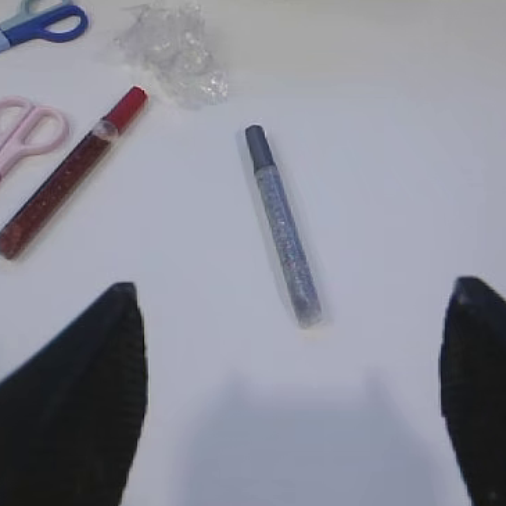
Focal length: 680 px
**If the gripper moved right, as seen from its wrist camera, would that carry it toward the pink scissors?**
no

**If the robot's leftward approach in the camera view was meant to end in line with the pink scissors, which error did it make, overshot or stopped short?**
stopped short

